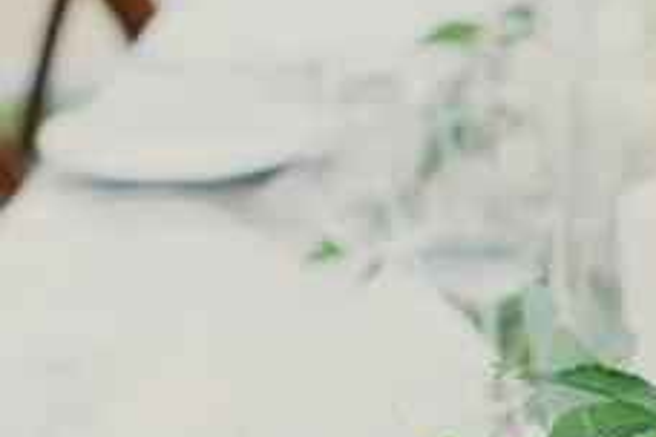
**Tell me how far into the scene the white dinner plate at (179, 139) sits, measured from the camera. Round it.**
Approximately 3.2 m

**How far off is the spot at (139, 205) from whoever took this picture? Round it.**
Approximately 3.1 m

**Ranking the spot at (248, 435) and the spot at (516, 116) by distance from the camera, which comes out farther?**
The spot at (516, 116)

